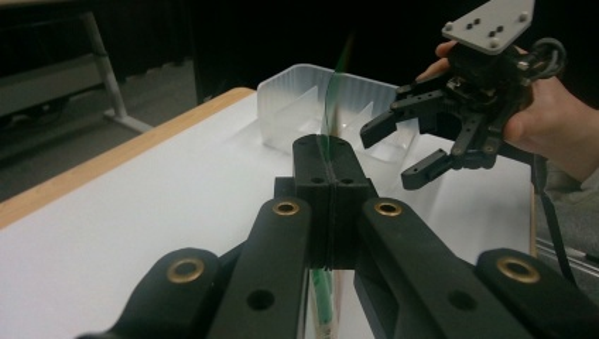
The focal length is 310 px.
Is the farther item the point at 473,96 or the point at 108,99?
the point at 108,99

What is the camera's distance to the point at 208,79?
1.44 meters

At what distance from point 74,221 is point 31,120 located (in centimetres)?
191.1

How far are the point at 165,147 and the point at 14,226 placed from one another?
19.6 cm

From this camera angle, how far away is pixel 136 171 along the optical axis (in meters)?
0.42

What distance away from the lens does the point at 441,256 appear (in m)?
0.06

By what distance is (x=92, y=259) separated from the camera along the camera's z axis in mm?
309

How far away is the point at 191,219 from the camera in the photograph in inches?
14.05

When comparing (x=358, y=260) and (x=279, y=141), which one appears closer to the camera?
(x=358, y=260)

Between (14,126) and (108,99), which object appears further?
(108,99)

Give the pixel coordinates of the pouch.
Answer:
(332, 106)

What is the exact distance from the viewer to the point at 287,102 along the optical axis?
1.648 feet

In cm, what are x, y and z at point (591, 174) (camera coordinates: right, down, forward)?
(26.3, 0.4, 27.5)

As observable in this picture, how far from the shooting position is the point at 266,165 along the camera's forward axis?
444 mm

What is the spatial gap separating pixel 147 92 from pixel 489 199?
2.22 metres

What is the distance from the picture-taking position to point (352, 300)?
28.9 centimetres

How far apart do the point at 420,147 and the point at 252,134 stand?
0.27 metres

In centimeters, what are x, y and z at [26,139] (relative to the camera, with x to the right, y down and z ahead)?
(-143.4, -16.1, 159.4)
